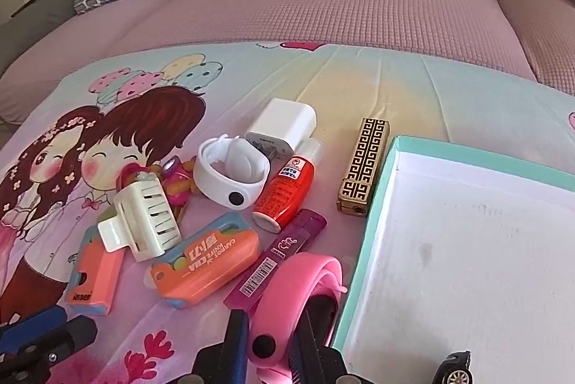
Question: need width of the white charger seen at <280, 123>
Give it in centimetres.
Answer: Approx. 4.2 centimetres

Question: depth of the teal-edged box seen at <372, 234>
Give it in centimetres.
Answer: Approx. 17.4 centimetres

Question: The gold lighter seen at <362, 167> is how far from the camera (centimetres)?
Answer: Approx. 21.2 centimetres

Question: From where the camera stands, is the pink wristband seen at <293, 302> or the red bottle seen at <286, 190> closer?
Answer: The pink wristband

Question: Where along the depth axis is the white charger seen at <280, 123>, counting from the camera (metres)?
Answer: Approx. 0.239 metres

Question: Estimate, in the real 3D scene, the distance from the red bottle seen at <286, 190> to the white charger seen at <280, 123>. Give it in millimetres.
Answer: Approx. 60 millimetres

